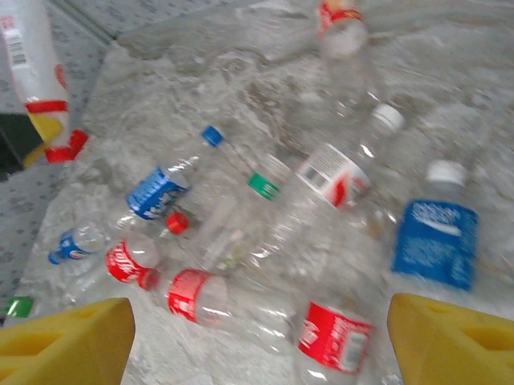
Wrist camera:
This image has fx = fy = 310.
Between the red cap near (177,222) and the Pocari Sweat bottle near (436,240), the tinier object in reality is the red cap.
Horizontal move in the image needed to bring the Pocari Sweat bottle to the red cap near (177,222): left.
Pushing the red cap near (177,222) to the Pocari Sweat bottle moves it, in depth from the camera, closer
